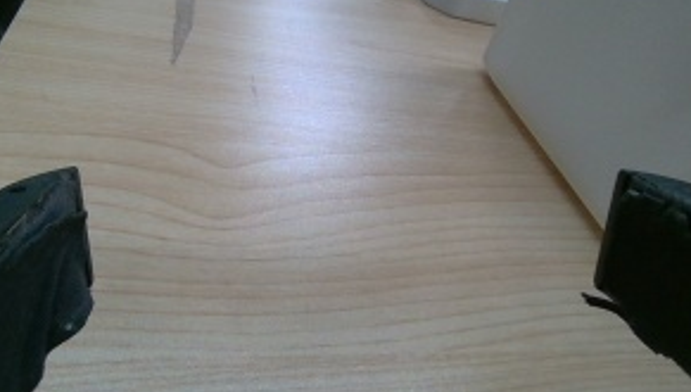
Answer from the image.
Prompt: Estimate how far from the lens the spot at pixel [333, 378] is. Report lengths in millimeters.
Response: It's roughly 136 mm from the lens.

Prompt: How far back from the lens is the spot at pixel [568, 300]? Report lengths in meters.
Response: About 0.182 m.

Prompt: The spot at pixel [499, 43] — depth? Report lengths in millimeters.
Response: I'd say 269 mm.

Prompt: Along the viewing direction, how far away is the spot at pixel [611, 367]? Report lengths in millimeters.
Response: The spot at pixel [611, 367] sits about 166 mm away.

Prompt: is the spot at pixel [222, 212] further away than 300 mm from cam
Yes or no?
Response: No

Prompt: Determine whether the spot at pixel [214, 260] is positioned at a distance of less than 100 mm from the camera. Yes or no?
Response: No

